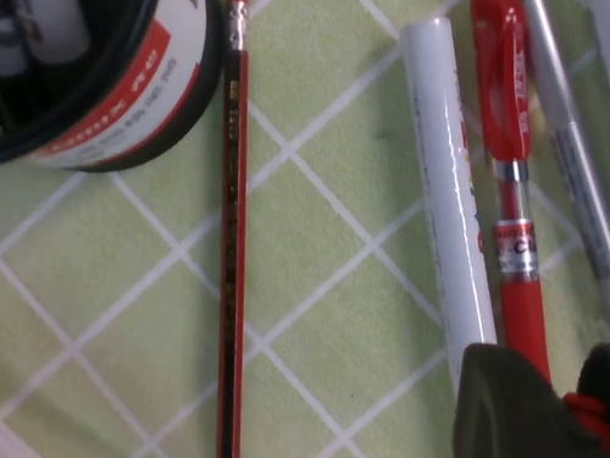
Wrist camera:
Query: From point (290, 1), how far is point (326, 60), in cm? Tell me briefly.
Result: Roughly 2.1 centimeters in a straight line.
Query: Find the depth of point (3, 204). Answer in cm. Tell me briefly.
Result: The depth is 23.7 centimeters.
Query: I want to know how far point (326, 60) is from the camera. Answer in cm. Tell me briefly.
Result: I'd estimate 23.1 centimeters.
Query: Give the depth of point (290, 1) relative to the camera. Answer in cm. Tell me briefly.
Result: Looks like 23.2 centimeters.
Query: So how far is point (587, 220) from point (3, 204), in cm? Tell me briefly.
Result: They're about 18.1 centimeters apart.
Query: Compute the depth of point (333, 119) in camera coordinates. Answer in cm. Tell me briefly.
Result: 23.1 centimeters or so.
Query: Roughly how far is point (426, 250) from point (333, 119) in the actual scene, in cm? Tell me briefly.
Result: About 5.0 centimeters, straight-line.
